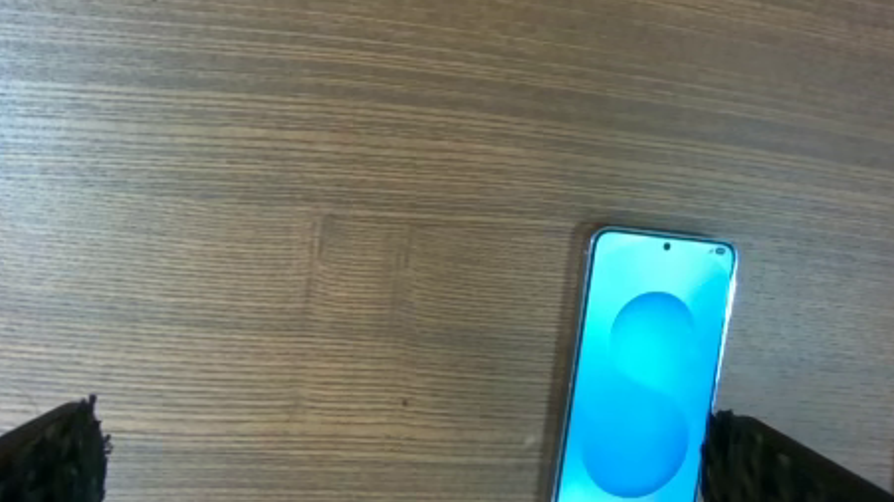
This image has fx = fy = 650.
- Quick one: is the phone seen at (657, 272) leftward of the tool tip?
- No.
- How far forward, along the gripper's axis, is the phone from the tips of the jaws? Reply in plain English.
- Roughly 17.4 centimeters.
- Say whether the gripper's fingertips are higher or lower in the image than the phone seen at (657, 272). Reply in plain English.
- The gripper's fingertips are lower in the image.
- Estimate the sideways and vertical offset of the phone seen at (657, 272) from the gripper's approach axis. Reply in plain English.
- Move 10.7 centimeters right and 7.5 centimeters down.
